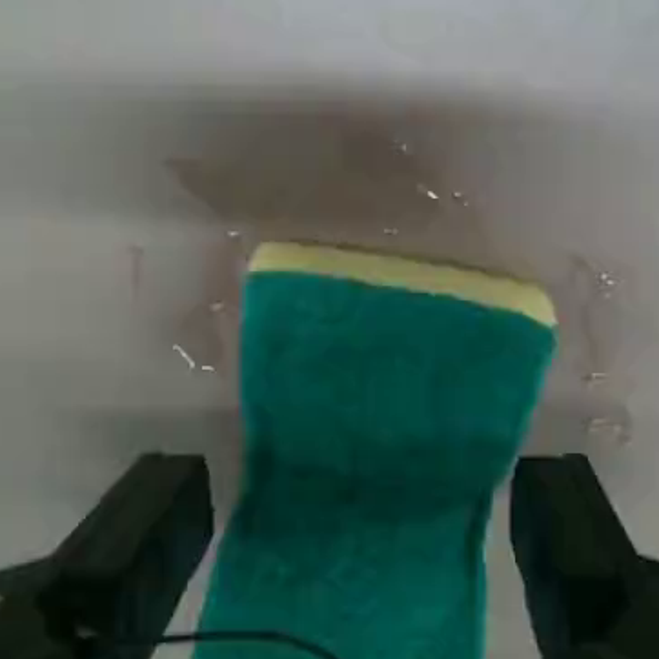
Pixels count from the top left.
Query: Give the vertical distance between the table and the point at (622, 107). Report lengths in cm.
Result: 0.0
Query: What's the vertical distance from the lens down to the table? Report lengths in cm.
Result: 16.0
